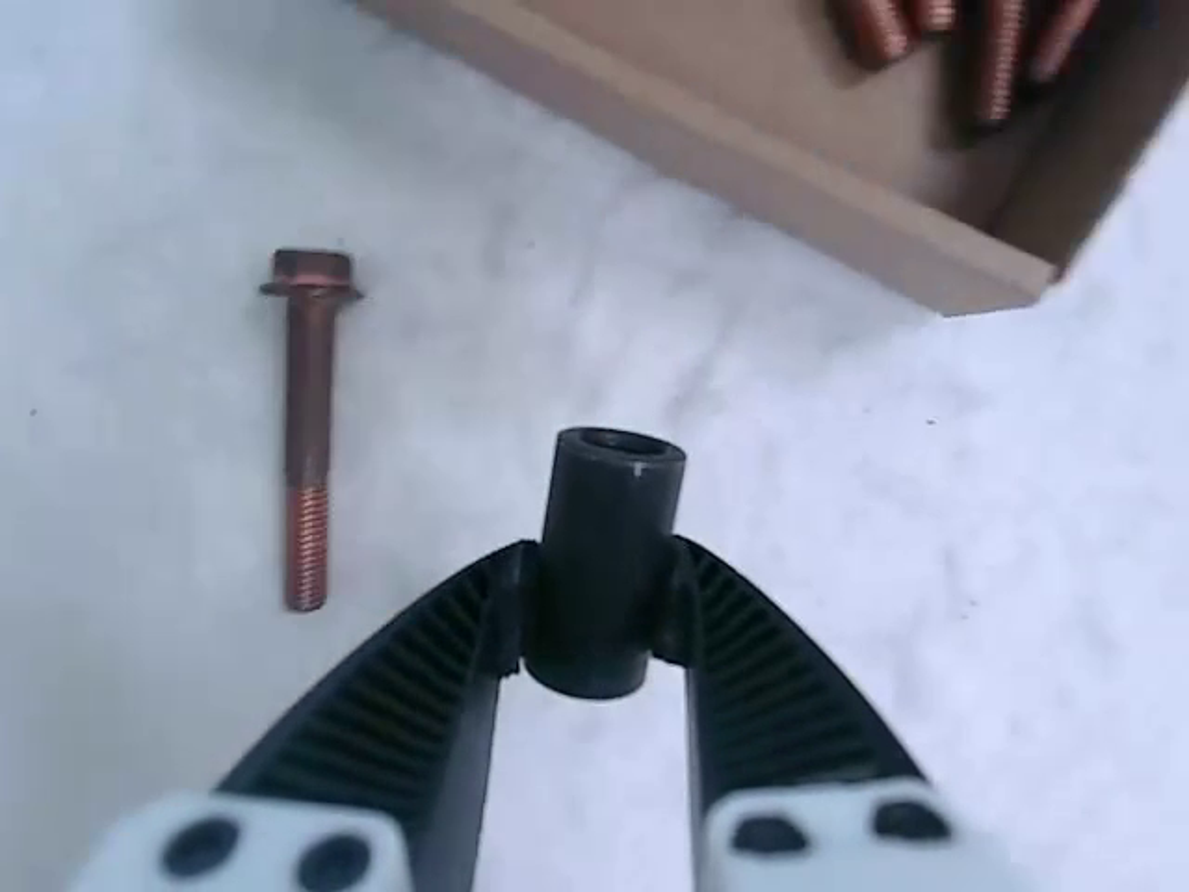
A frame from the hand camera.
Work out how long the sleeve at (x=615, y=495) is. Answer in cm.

4.0 centimeters.

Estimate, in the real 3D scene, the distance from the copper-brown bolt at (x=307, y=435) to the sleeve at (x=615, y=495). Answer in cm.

8.5 centimeters.

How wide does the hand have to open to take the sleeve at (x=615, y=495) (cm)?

1.8 centimeters.

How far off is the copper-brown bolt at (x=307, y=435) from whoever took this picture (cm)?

17.2 centimeters.

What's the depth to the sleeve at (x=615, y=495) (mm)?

115 millimeters.

